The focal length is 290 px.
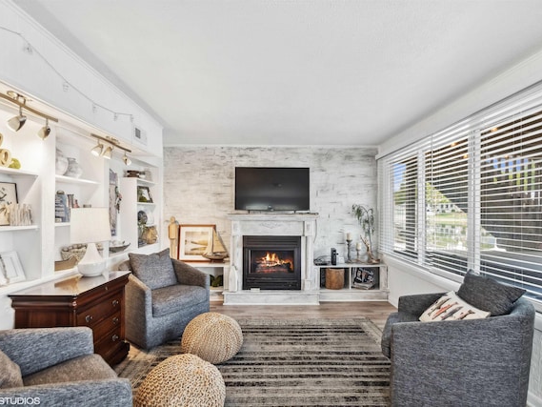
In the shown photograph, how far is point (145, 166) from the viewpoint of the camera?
14.0ft

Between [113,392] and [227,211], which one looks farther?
[227,211]

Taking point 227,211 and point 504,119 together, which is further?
point 227,211

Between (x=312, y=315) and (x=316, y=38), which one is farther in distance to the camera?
(x=312, y=315)

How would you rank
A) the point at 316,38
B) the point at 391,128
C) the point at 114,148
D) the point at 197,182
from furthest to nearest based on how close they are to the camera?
the point at 197,182, the point at 391,128, the point at 114,148, the point at 316,38

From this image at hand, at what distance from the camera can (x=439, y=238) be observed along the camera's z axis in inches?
125

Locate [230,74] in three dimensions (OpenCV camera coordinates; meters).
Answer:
(-0.32, -1.02, 2.28)

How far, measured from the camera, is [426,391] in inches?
69.8

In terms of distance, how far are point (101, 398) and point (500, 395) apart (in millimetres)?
2176

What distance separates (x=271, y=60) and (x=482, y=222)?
2.25m

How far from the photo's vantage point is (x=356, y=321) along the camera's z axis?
3.51m

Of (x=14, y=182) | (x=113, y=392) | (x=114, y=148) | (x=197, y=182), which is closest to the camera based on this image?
(x=113, y=392)

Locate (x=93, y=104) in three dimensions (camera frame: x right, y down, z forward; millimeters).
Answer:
(-1432, -800, 2320)

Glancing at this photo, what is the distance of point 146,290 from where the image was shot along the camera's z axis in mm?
2691

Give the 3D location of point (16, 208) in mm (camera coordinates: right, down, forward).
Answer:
(-1864, 35, 2099)

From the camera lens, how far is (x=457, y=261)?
2893 mm

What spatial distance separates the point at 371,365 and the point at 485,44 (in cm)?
254

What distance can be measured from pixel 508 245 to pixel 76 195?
394 centimetres

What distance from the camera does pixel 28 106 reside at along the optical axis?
1899mm

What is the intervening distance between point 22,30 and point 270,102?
1872mm

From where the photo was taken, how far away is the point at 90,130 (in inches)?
97.9

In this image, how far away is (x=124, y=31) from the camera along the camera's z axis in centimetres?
174

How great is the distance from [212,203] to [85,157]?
2031mm
